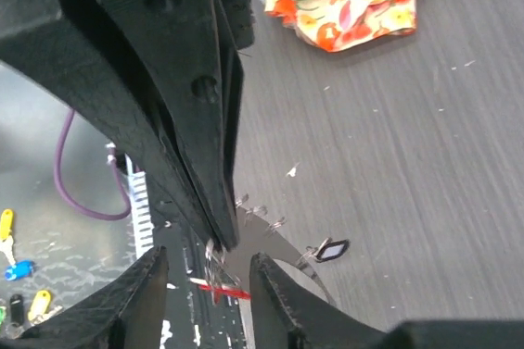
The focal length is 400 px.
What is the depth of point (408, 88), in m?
0.491
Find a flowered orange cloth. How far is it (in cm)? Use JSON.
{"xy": [365, 10], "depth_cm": 48.3}
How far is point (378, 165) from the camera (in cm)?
48.2
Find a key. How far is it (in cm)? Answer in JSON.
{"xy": [5, 243], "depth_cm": 61.8}
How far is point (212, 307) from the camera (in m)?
0.503
